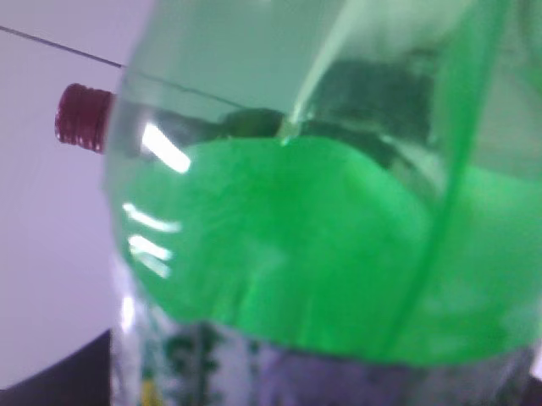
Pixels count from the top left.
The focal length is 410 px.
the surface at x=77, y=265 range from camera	453 millimeters
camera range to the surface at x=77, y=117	190 millimeters
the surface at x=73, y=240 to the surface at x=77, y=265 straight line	30 millimeters
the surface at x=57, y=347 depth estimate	486 millimeters
